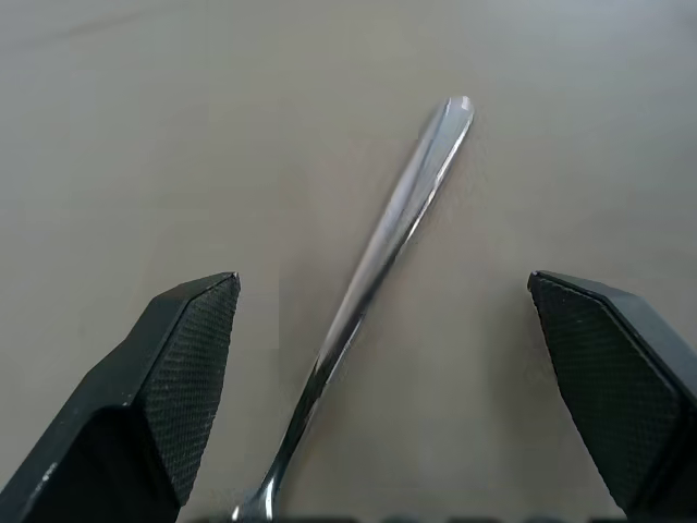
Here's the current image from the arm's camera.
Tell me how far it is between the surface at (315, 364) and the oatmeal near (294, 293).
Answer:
I'd need a view that shows the oatmeal, and this one doesn't.
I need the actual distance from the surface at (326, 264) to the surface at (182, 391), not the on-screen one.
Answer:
about 54mm
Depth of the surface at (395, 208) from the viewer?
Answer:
about 116mm
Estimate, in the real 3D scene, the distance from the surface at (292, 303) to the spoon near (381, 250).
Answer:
about 26mm
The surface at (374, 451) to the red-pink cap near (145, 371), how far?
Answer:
I'd need a view that shows the red-pink cap, and this one doesn't.
